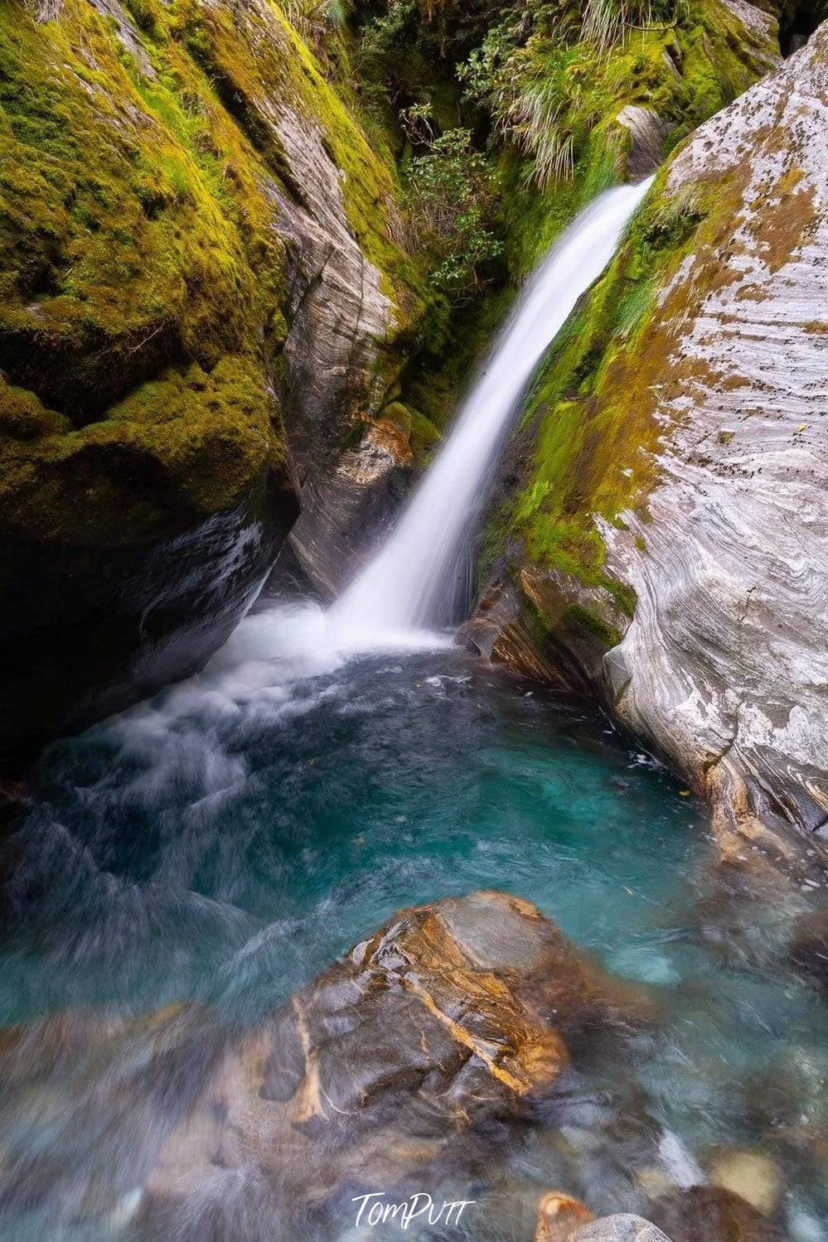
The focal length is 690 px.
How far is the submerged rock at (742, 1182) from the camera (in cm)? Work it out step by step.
Opposite edges: (712, 1162), (778, 1201)
Actual size ≈ 25.7 cm
Size in the image = √((778 − 712)² + (1201 − 1162)²) = 77 px
Distance from the camera = focal length × actual size / size in the image = 690 × 25.7 / 77 = 230.3 cm
